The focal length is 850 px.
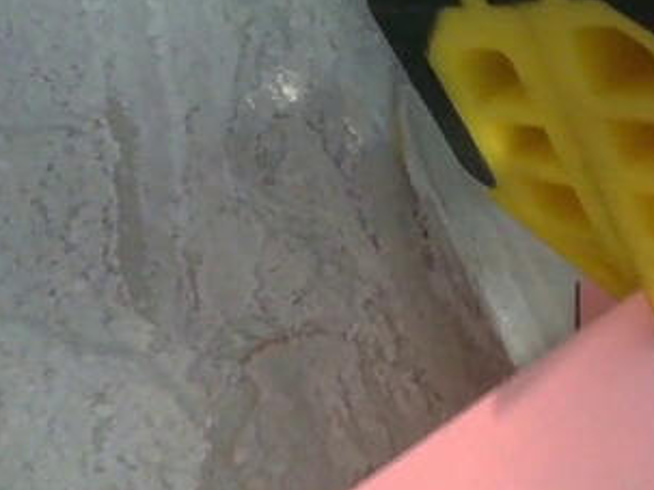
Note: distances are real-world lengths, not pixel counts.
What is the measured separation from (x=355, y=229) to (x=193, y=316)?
0.121 feet

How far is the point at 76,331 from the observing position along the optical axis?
5.64 inches

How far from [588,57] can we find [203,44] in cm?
9.8

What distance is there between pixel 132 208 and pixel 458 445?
0.255 ft

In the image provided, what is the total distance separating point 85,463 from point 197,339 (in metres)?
0.03

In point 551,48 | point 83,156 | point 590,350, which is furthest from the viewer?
point 83,156

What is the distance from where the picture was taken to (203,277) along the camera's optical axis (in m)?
0.15

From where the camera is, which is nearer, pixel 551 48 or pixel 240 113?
pixel 551 48

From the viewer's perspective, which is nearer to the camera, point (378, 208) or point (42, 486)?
point (42, 486)

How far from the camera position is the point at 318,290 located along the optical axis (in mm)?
158

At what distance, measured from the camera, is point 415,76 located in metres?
0.12

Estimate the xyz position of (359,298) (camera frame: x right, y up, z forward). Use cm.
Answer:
(0.6, -1.0, 16.0)

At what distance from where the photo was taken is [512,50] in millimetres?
104

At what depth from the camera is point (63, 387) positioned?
138 millimetres

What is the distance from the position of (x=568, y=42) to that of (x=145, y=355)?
3.39 inches

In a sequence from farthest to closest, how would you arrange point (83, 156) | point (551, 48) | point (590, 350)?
1. point (83, 156)
2. point (590, 350)
3. point (551, 48)

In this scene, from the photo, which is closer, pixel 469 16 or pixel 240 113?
pixel 469 16

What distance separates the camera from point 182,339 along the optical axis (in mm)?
148

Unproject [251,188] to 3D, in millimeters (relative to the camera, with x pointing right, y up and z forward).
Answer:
(-15, 11, 165)

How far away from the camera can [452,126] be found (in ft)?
0.41

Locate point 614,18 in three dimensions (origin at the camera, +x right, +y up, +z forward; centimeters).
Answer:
(2.9, 2.3, 9.0)

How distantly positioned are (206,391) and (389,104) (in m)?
0.07

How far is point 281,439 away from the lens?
0.14 m
